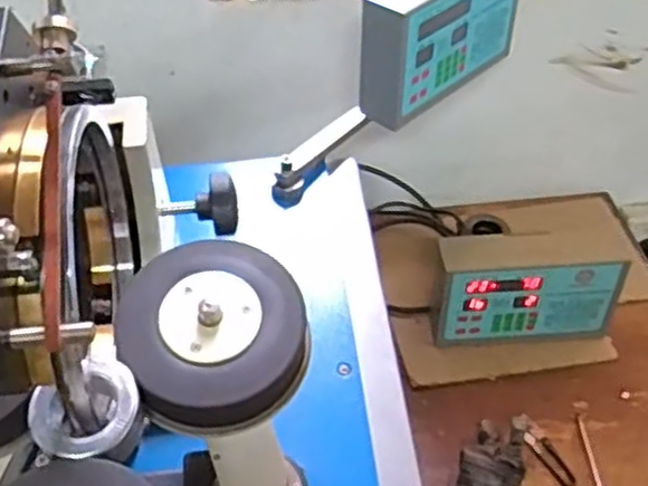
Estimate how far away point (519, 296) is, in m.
0.973
